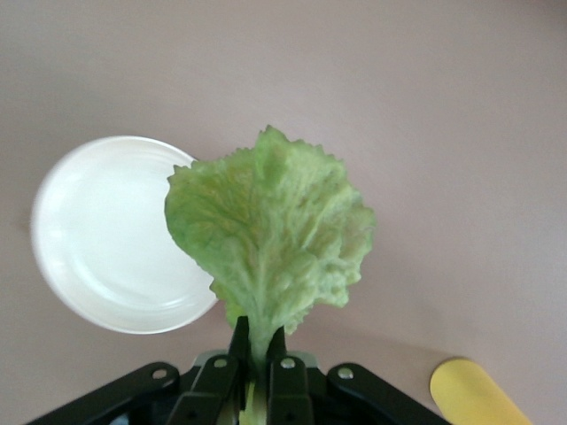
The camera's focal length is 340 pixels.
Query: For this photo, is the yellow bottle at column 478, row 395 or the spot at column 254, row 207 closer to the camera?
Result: It looks like the spot at column 254, row 207 is nearer.
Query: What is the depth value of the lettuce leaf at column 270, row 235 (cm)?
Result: Looks like 14.6 cm.
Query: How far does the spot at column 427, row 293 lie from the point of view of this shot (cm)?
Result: Estimated at 36.5 cm.
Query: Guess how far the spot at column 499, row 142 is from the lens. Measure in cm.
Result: 34.1 cm.
